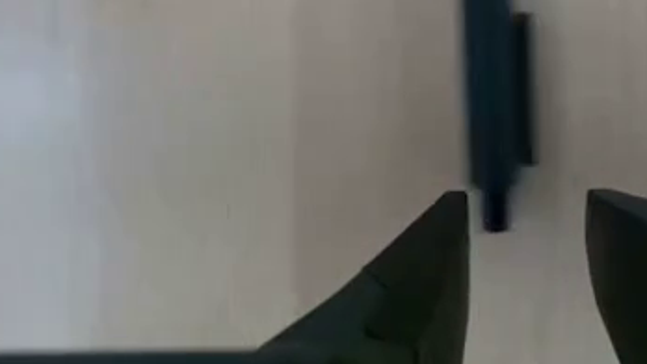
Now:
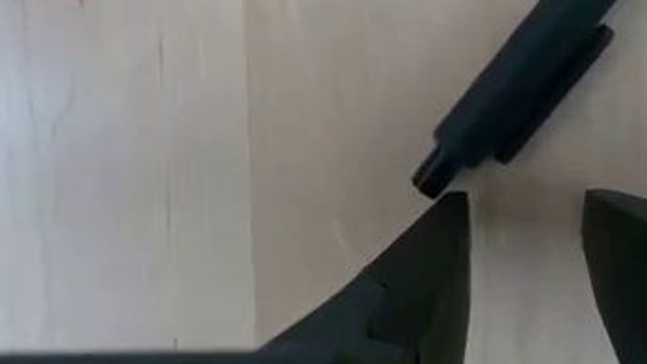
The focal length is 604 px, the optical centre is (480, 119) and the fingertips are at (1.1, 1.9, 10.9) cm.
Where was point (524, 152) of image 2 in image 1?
[544, 150]
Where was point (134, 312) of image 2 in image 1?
[178, 310]
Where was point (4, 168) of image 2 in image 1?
[54, 165]
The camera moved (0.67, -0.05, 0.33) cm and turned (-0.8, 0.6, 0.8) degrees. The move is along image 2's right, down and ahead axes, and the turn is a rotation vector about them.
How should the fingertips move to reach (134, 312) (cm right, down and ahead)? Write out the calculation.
Same point in image 1: (178, 310)
Lens distortion: small
Corrected for the turn = (178, 310) rotated by (0.8, -0.6, -0.8) degrees = (174, 306)
Disparity in x = 174 - 134 = 40 px
Pixels from centre = 174 - 480 = -306 px
Depth = (focal length * move right - pixels from centre * move ahead) / disparity = (604 * 0.67 - (-306) * 0.33) / 40 = (404.68 - (-100.98)) / 40 = 505.66 / 40 = 12.6 cm
Right of the camera = (x - centre x) * depth / focal length = (134 - 480) * 12.6 / 604 = -7.2 cm
Down from the camera = (y - centre y) * depth / focal length = (312 - 119) * 12.6 / 604 = 4.0 cm
From the fingertips = (right, down, depth) - fingertips = (-7.2, 4.0, 12.6) - (1.1, 1.9, 10.9) = (-8.3, 2.1, 1.7) cm
Between the fingers? no
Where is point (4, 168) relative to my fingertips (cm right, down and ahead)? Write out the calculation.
Same point in image 1: (54, 165)
Lens distortion: small
Corrected for the turn = (54, 165) rotated by (0.8, -0.6, -0.8) degrees = (46, 163)
Disparity in x = 46 - 4 = 42 px
Pixels from centre = 46 - 480 = -434 px
Depth = (focal length * move right - pixels from centre * move ahead) / disparity = (604 * 0.67 - (-434) * 0.33) / 42 = (404.68 - (-143.22)) / 42 = 547.9 / 42 = 13.0 cm
Right of the camera ~ -10.4 cm
Down from the camera ~ 1.1 cm
From the fingertips = (right, down, depth) - fingertips = (-10.4, 1.1, 13.0) - (1.1, 1.9, 10.9) = (-11.5, -0.8, 2.1) cm
Between the fingers? no
